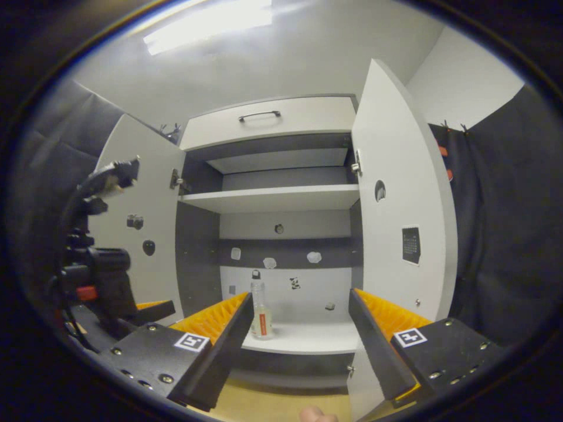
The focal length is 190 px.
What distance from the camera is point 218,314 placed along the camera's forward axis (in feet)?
0.336

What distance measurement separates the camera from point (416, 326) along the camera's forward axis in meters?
0.065

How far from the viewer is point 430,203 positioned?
0.411 feet

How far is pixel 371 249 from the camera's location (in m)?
0.296

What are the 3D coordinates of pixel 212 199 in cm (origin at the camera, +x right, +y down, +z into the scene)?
(-18.6, -3.5, 48.3)

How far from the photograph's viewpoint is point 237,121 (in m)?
0.467

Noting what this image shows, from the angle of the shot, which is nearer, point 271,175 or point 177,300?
point 177,300

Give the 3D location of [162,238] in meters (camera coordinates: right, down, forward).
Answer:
(-0.294, 0.075, 0.395)

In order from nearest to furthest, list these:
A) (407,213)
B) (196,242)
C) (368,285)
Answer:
(407,213) → (368,285) → (196,242)

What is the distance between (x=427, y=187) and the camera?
128 mm

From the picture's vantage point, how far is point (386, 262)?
223mm

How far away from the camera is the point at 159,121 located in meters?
1.180

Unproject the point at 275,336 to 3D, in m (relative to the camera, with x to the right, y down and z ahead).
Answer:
(-0.028, 0.465, 0.490)

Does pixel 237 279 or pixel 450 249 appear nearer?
pixel 450 249

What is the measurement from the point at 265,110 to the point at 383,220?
17.59 inches

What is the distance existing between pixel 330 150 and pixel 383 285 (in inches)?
17.53

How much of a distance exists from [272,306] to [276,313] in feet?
0.128

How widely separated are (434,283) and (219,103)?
1.727m

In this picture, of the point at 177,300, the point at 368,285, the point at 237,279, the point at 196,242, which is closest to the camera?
the point at 368,285

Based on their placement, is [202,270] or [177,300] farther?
[202,270]

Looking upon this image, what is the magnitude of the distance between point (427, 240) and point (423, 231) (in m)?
0.011

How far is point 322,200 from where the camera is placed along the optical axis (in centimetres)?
49.5

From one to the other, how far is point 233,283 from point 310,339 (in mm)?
410
